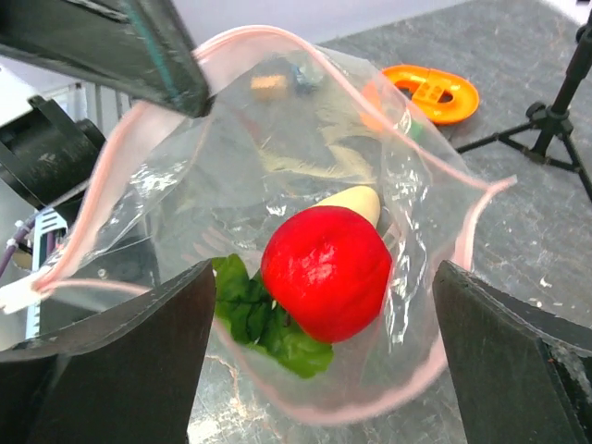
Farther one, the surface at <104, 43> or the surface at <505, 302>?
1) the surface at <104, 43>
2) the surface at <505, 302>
1
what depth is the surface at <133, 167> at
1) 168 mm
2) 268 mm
1
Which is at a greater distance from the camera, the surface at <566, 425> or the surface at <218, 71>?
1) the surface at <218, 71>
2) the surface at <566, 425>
1
